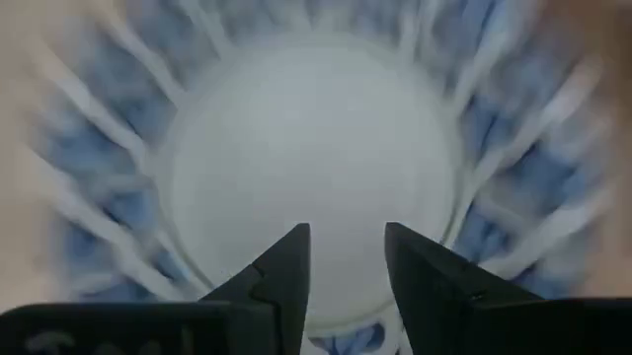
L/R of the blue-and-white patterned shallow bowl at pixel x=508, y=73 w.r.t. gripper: right
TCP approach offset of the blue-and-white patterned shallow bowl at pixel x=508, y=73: 0.046 meters
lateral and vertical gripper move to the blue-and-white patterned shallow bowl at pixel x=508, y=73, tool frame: right 0.070 meters / up 0.050 meters
